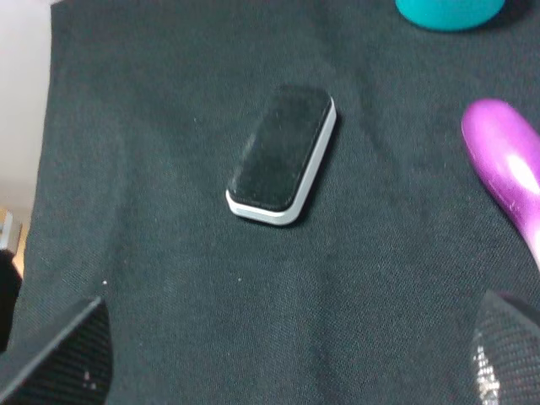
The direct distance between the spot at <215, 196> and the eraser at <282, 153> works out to 6.9 cm.
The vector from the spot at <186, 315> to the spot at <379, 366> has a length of 14.3 cm.
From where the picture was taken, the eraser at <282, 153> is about 41.5 cm away.
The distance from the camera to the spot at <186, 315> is 38.5 cm.
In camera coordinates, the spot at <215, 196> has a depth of 43.6 cm.
